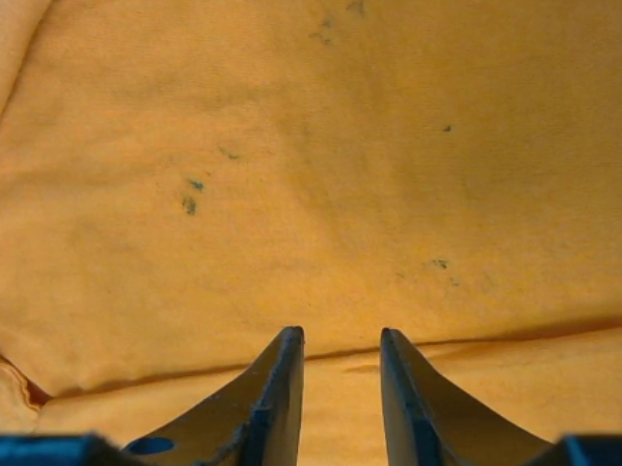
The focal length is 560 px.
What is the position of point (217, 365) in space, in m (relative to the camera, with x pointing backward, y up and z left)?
(-0.246, -0.059, 0.041)

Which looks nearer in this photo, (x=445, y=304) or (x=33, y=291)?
(x=445, y=304)

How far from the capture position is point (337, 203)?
184 millimetres

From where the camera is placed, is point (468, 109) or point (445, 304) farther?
point (445, 304)

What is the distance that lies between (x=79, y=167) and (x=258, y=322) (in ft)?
0.294

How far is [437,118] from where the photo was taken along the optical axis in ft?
0.520

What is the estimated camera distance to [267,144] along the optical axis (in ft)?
0.598

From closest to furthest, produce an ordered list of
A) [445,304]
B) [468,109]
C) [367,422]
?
[468,109], [445,304], [367,422]

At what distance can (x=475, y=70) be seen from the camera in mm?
148

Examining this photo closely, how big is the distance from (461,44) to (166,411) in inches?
8.71

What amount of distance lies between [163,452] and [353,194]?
0.121 meters

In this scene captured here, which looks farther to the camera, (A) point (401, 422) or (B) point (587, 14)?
(B) point (587, 14)

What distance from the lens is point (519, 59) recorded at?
14.3 centimetres

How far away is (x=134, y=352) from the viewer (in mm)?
265

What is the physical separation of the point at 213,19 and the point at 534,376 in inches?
6.15

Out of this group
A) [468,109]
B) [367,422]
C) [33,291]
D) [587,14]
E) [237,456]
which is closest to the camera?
[237,456]

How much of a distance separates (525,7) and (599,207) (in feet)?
0.192

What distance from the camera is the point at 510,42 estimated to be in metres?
0.142

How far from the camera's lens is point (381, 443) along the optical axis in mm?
236

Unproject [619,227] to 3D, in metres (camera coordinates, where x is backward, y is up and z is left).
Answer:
(-0.154, 0.002, -0.088)

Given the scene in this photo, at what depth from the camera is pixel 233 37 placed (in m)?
0.169

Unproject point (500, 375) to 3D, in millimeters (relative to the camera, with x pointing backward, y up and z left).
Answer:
(-193, -51, -68)

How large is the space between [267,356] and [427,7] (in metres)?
0.097
